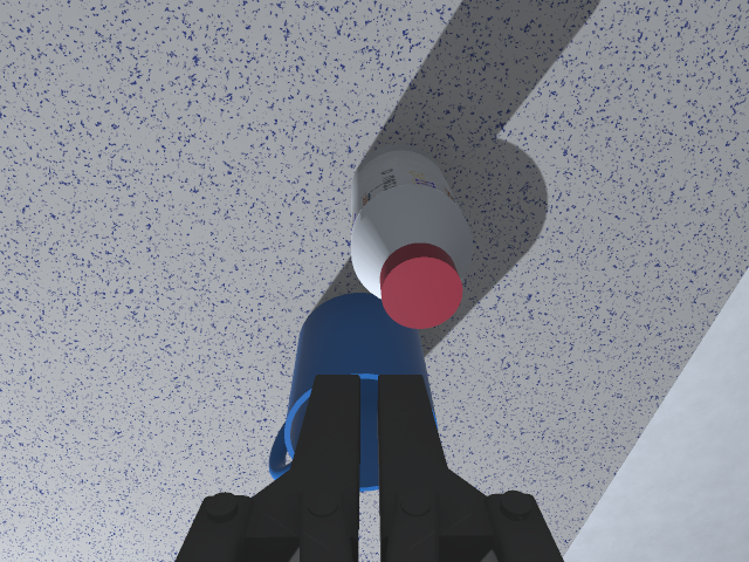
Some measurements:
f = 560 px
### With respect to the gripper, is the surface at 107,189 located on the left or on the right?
Left.

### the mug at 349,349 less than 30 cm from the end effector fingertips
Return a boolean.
true

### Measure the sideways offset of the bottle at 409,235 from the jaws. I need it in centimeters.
Roughly 1.6 cm right for the bottle at 409,235.

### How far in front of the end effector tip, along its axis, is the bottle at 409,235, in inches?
I'd say 4.1 in.

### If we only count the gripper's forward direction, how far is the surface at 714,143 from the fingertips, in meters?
The surface at 714,143: 0.212 m.

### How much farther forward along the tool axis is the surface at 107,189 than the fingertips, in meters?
That'd be 0.204 m.

